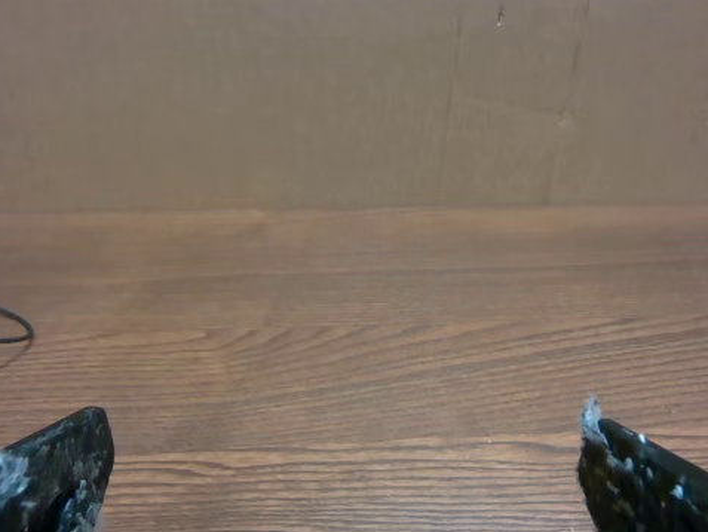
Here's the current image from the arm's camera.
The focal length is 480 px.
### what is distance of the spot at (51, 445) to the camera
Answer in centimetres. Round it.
The camera is 8 cm from the spot at (51, 445).

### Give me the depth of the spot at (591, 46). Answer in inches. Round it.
Around 22 in.

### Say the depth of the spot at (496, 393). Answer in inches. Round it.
13 in or so.

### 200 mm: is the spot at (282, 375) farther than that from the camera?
yes

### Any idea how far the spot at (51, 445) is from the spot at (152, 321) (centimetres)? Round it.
That's roughly 35 cm.

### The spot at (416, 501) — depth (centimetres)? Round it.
Roughly 27 cm.

